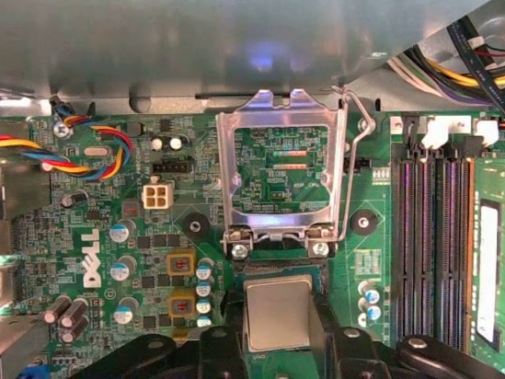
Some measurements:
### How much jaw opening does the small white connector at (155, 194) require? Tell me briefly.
The real width of the small white connector at (155, 194) is roughly 12 millimeters.

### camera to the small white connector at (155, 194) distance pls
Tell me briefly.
The distance from the camera to the small white connector at (155, 194) is 148 millimeters.

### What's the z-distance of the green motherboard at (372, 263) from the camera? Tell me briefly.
From where the picture was taken, the green motherboard at (372, 263) is about 167 millimeters away.

